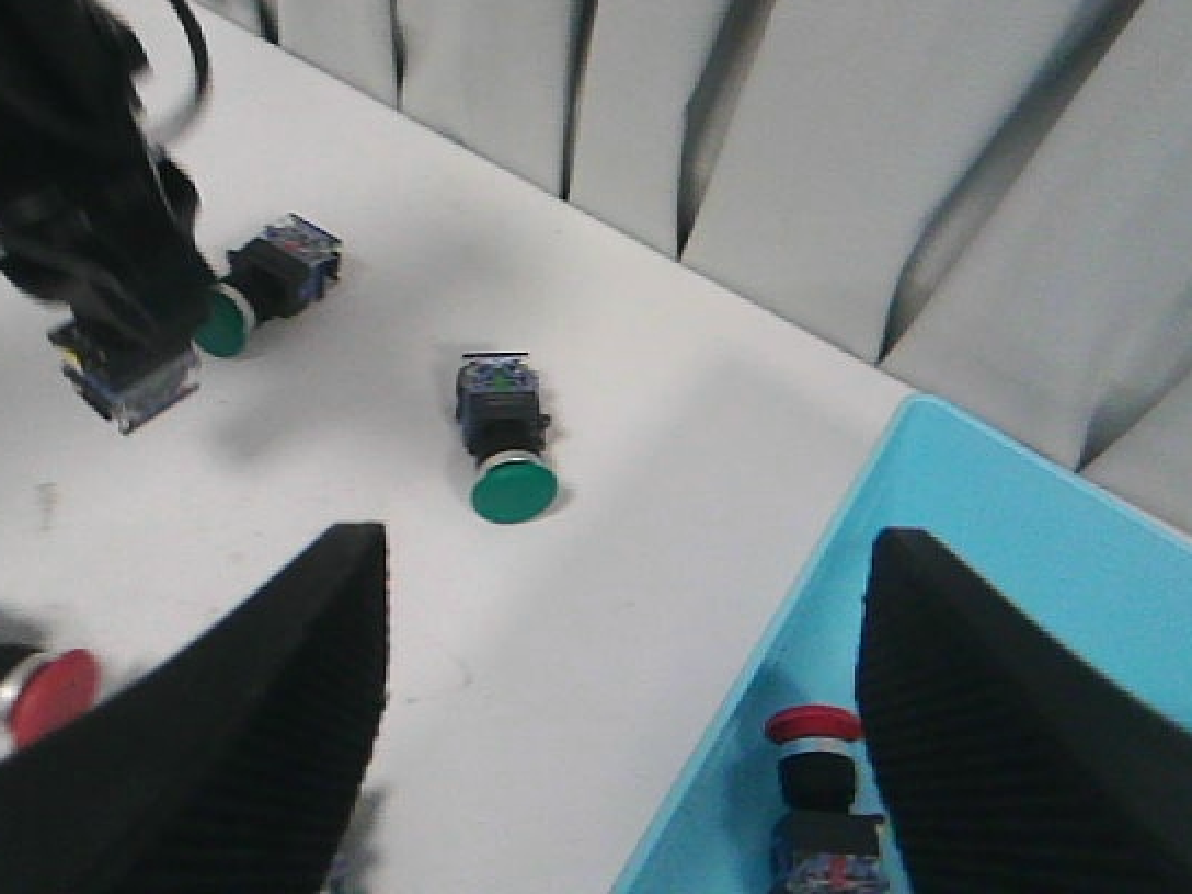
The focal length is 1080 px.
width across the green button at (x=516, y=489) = 3.6 cm
